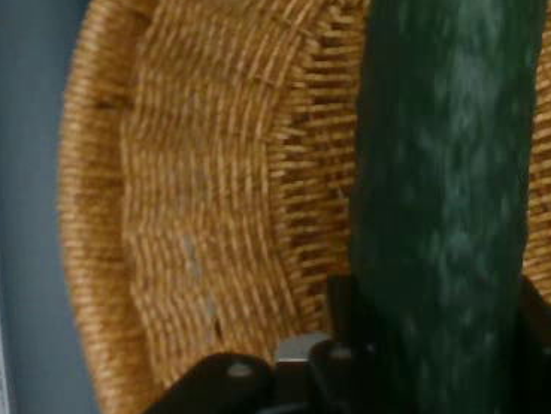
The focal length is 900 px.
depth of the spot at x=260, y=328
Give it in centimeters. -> 30.6 centimeters or so.
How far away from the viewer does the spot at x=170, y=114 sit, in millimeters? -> 292 millimeters from the camera.
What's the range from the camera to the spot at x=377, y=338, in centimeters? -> It's 15.2 centimeters away.
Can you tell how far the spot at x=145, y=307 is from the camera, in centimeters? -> Roughly 28.1 centimeters.
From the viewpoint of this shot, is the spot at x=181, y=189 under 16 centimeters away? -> no
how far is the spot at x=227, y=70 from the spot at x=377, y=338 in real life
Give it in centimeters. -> Estimated: 16.5 centimeters.
